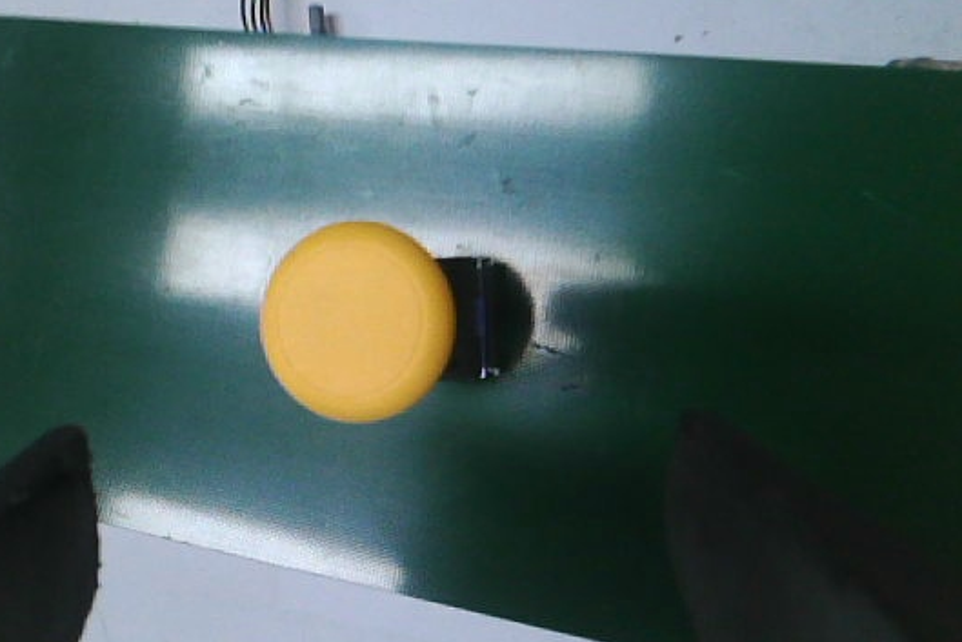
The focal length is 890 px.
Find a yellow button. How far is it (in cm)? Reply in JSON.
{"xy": [357, 310], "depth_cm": 13.6}
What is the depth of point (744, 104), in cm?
21.8
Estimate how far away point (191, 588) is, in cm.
32.0
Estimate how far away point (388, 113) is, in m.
0.241
